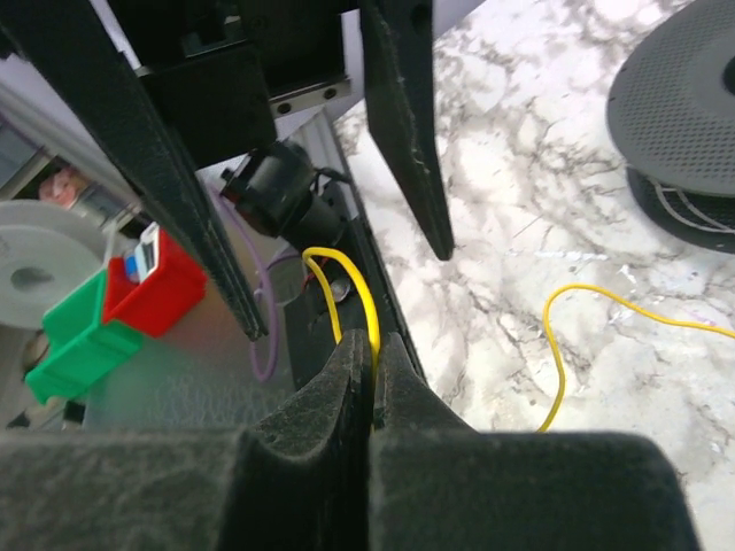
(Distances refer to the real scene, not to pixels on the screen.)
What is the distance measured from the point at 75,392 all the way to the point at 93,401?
0.035 meters

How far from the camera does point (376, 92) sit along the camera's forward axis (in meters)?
0.177

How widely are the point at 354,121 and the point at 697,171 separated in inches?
19.98

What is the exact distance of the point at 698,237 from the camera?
33.0cm

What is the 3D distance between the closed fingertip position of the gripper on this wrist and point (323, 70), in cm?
11.6

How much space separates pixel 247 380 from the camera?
1.803 feet

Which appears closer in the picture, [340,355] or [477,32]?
[340,355]

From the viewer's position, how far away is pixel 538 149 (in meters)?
0.468

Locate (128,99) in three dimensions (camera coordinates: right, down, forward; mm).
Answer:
(-65, -48, 138)

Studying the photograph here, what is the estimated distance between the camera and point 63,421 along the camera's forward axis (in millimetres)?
729

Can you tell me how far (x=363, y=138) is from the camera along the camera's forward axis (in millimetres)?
677

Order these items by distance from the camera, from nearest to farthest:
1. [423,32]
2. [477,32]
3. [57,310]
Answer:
[423,32]
[477,32]
[57,310]

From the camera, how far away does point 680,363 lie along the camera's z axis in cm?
30.0

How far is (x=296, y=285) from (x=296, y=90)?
1.296 feet

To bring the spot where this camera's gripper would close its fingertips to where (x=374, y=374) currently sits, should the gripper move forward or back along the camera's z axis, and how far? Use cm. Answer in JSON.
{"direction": "back", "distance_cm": 4.2}

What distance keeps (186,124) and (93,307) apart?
702 mm

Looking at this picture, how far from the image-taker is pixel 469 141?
21.13 inches

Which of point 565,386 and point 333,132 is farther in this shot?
point 333,132

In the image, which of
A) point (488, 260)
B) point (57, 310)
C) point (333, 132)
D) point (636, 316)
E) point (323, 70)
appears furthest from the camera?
point (57, 310)

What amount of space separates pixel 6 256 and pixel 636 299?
2.643ft

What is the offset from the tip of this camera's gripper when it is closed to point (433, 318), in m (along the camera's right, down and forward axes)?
(0.056, 0.018, 0.291)

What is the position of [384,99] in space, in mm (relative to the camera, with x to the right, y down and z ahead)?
(6, -61, 172)

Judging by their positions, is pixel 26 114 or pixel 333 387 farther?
pixel 26 114

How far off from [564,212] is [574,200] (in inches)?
0.55

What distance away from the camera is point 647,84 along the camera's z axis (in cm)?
34.4

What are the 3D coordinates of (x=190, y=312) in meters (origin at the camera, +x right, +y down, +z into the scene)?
(-0.245, 0.052, 0.705)

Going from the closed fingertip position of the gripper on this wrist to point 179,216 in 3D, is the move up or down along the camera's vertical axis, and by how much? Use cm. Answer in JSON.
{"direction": "up", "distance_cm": 3.7}
